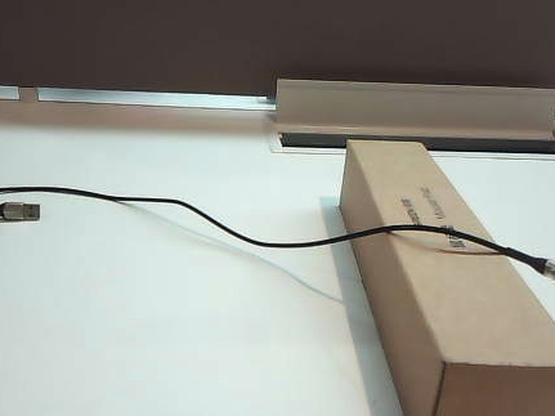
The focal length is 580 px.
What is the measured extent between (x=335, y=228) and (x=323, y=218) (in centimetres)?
2.0

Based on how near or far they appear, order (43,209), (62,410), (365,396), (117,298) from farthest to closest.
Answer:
(43,209) > (117,298) > (365,396) > (62,410)

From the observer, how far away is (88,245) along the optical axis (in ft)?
1.49

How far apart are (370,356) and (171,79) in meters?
0.51

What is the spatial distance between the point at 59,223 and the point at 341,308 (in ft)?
0.81

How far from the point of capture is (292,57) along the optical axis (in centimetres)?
75.9

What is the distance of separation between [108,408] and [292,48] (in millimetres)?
555

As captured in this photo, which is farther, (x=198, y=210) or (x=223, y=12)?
(x=223, y=12)

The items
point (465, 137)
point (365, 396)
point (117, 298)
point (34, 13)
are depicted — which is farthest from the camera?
point (465, 137)

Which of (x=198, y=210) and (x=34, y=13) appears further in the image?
(x=34, y=13)

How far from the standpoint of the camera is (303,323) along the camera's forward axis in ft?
1.26

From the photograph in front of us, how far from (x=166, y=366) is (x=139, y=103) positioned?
522 mm

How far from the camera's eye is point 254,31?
739mm

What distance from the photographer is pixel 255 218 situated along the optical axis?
20.27 inches

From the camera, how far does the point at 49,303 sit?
385 millimetres

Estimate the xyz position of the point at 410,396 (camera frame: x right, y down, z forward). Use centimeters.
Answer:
(7.0, 10.0, 31.0)

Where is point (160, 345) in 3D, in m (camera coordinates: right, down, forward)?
(-0.072, 0.085, 0.354)

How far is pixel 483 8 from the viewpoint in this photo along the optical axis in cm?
75.0

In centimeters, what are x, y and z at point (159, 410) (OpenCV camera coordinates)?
(-6.4, 10.9, 30.9)

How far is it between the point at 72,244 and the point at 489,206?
1.267 feet

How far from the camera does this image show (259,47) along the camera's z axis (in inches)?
29.49

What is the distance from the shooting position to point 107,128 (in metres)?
0.69

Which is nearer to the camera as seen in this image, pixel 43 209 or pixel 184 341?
pixel 184 341
